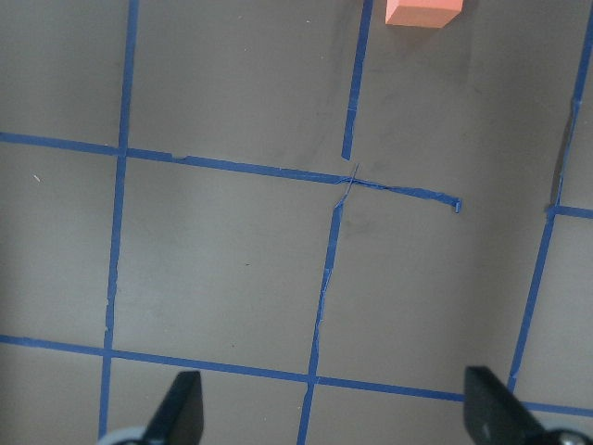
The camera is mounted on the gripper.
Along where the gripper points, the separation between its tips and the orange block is 28.3 cm.
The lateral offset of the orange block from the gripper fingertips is 10.3 cm right.
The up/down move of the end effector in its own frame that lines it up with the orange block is 23.0 cm up.
